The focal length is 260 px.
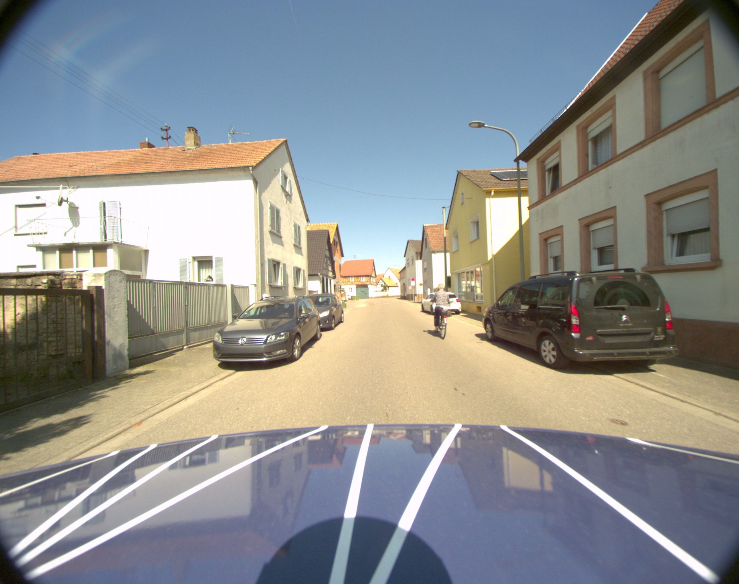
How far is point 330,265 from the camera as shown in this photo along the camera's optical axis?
27298mm

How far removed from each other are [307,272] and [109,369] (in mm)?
13111

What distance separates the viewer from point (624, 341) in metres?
4.25

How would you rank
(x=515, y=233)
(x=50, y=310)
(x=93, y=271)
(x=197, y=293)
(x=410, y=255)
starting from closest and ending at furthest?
(x=50, y=310) → (x=197, y=293) → (x=93, y=271) → (x=515, y=233) → (x=410, y=255)

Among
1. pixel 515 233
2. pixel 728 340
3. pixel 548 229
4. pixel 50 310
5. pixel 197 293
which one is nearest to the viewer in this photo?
pixel 50 310

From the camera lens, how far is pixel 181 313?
714 cm

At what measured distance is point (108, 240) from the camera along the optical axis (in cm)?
1086

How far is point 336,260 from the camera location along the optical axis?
32.9m

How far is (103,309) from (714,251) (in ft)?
36.3

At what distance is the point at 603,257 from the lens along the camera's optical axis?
24.5ft

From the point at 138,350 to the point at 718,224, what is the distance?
1170 centimetres

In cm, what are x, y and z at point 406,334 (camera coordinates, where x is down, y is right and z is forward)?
(152, 138, 992)

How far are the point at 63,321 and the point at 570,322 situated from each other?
28.3 feet

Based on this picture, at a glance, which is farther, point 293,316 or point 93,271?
point 93,271

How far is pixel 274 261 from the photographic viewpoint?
12.6 metres

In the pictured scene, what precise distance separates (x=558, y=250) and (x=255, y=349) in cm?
988

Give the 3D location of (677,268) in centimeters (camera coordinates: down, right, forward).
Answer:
(-54, 638, 540)

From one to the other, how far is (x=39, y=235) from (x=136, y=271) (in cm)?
462

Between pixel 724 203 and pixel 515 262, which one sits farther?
pixel 515 262

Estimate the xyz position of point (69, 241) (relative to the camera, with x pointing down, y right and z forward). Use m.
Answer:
(-2.26, -12.90, 11.12)

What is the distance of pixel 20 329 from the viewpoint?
16.3 feet

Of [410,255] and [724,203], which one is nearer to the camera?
[724,203]

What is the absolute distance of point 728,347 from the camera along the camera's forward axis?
14.5ft
